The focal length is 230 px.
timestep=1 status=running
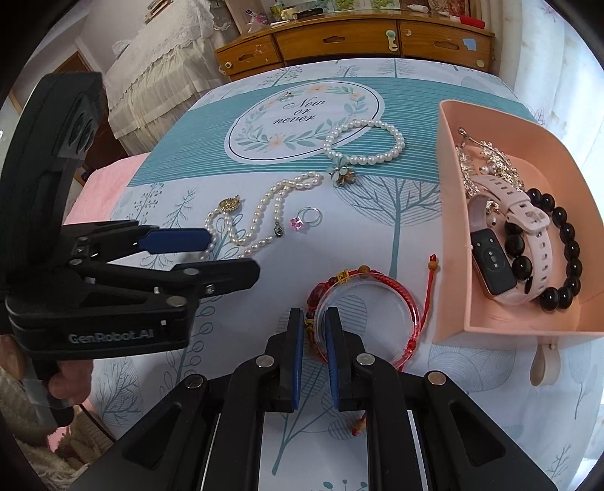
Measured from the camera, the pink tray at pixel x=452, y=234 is 108 millimetres away.
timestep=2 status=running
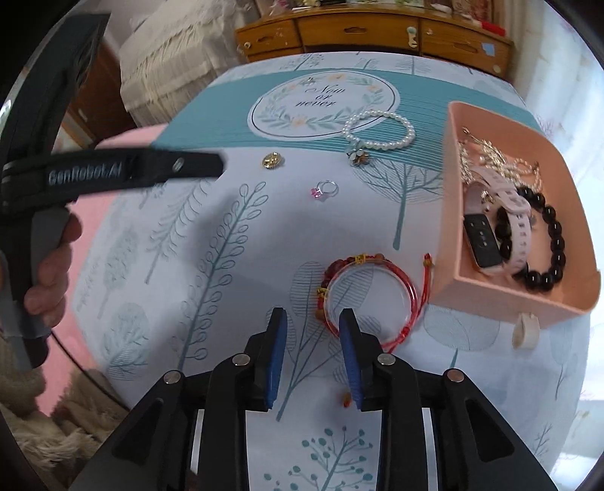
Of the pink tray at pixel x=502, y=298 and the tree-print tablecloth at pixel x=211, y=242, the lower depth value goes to the pink tray.
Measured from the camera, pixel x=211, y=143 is 262 millimetres away.
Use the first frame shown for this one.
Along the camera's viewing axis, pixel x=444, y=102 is 128 millimetres out.
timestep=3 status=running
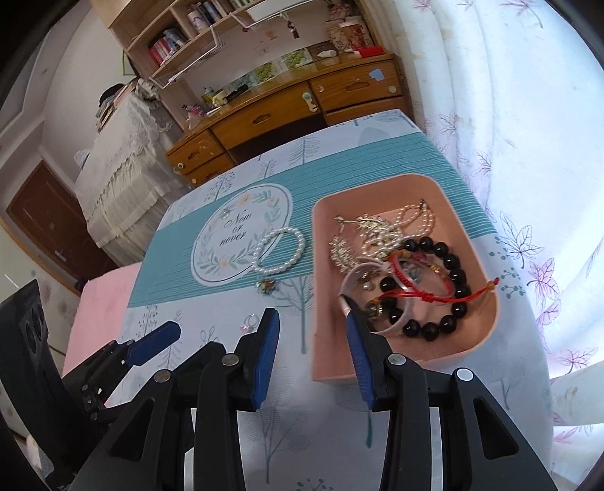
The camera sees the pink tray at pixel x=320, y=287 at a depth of 188 millimetres.
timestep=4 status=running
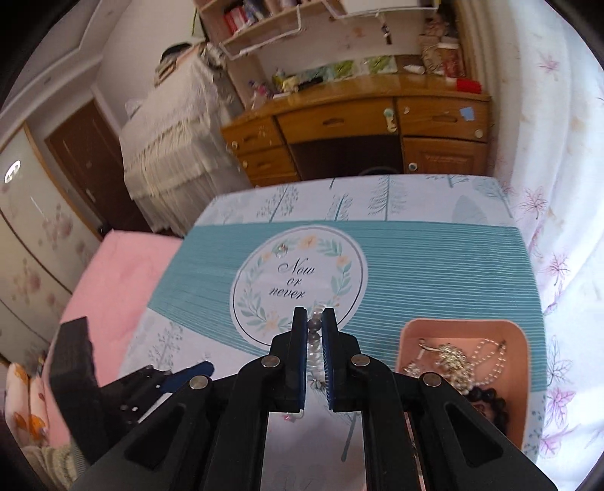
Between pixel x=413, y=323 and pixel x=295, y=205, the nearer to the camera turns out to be pixel x=413, y=323.
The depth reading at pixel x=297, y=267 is 330 millimetres.
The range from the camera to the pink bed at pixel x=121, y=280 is 808 millimetres.
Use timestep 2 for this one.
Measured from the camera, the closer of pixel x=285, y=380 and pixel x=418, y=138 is pixel x=285, y=380.
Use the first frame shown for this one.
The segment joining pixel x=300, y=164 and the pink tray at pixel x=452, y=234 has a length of 143 millimetres.
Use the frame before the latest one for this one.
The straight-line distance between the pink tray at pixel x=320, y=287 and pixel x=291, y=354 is 75 millimetres.
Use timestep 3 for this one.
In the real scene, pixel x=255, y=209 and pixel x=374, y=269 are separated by 240 millimetres, point to point.
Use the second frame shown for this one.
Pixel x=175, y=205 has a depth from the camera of 226 millimetres.
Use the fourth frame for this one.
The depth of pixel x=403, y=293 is 253 millimetres.
